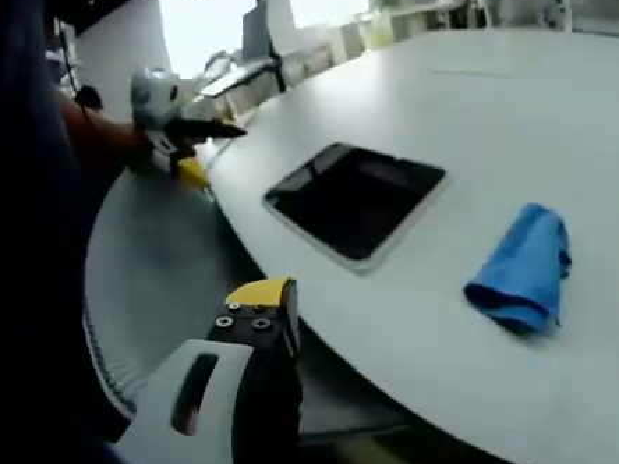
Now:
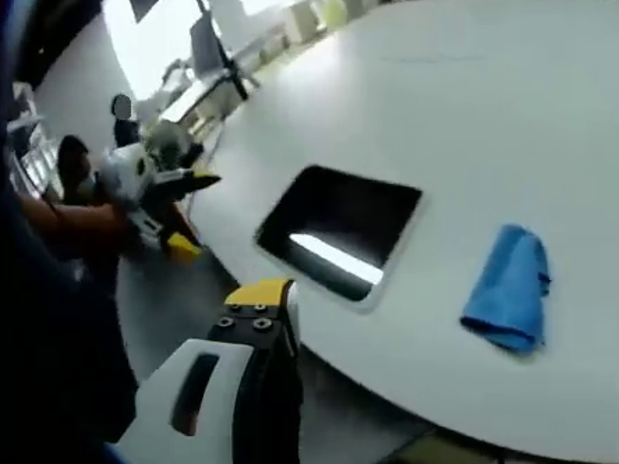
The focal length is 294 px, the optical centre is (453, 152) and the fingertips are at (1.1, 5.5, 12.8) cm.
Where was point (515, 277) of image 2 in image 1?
[534, 251]
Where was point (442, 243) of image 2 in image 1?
[459, 218]
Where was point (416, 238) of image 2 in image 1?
[431, 212]
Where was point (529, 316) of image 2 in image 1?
[546, 292]
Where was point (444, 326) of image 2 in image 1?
[446, 297]
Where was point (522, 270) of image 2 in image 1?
[542, 244]
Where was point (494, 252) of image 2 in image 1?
[514, 225]
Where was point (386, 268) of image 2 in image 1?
[395, 234]
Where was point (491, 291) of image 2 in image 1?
[507, 262]
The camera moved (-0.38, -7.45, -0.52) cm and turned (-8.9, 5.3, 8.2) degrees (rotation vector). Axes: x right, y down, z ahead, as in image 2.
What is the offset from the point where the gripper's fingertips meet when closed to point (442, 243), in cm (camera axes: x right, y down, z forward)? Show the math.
Match in image 1: (459, 218)
Lens distortion: small
With the camera's turn undone = (459, 218) rotated by (8.9, -5.3, -8.2) degrees = (438, 172)
Shift in y = 172 − 243 = -71 px
Pixels from centre = 172 − 152 = 20 px
Depth = (focal length × move down − pixels from centre × move ahead) / shift = (294 × (-7.45) − 20 × (-0.52)) / (-71) = (-2190.3 − (-10.4)) / (-71) = -2179.9 / (-71) = 30.7 cm
Right of the camera ≈ -1.2 cm
Down from the camera ≈ 9.8 cm
From the fingertips = (right, down, depth) − fingertips = (-1.2, 9.8, 30.7) − (1.1, 5.5, 12.8) = (-2.3, 4.3, 17.9) cm
Between the fingers? no
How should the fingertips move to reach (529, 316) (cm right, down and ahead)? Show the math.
Match in image 1: (546, 292)
Lens distortion: too large to triangulate
Estimated depth ≈ 19.8 cm
Right of the camera ≈ 5.8 cm
Down from the camera ≈ 12.8 cm
From the fingertips = (right, down, depth) − fingertips = (5.8, 12.8, 19.8) − (1.1, 5.5, 12.8) = (4.7, 7.3, 7.0) cm
Between the fingers? no
